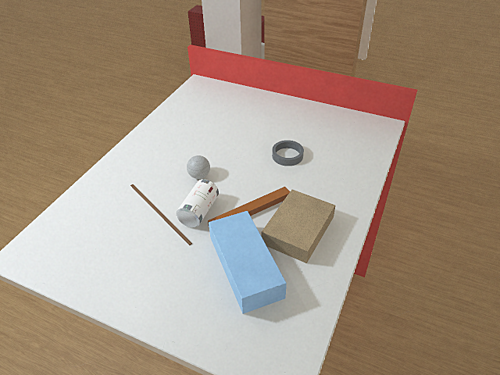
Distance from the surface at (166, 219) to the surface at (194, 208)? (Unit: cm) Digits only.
10
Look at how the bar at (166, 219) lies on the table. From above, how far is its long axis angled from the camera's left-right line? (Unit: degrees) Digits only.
49
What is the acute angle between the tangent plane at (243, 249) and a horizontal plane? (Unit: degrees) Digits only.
0
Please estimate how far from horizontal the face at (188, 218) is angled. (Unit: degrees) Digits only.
90
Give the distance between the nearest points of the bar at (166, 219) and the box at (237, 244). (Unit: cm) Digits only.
5
